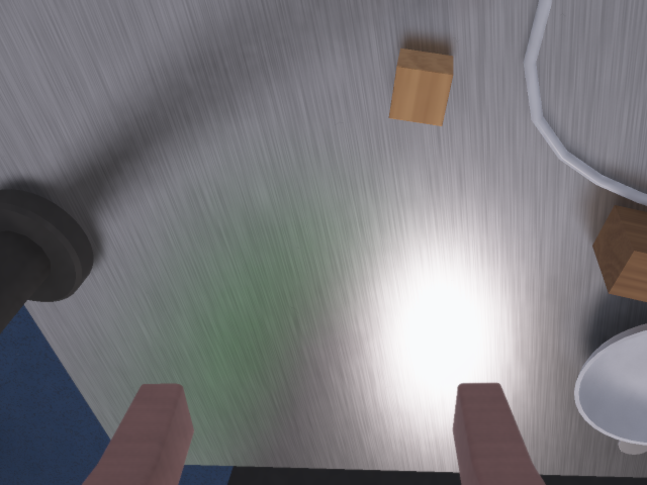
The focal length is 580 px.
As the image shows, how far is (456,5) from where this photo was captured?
29.1 cm

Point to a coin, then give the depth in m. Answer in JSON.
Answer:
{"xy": [633, 448], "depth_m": 0.459}

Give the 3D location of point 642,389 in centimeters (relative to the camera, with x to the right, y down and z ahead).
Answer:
(23.5, 10.8, 41.7)

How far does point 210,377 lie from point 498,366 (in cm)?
23.9

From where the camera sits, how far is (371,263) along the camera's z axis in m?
0.397

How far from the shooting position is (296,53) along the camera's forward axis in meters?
0.320

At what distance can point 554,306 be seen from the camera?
1.285ft

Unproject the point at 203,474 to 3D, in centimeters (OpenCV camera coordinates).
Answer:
(-40.4, 78.4, 197.5)

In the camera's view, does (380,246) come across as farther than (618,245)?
Yes

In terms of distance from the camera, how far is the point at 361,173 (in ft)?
1.171

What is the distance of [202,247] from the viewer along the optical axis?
0.415 metres

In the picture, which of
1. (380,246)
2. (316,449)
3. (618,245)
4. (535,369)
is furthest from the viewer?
(316,449)

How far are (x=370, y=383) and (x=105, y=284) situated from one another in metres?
0.222

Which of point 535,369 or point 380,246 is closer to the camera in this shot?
point 380,246

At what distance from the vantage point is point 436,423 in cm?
48.6

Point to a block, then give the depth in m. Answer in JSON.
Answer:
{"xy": [422, 87], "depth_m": 0.290}

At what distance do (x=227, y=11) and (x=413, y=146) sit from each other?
5.00 inches

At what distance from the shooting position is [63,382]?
1796 millimetres

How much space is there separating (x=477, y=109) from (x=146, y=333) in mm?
318
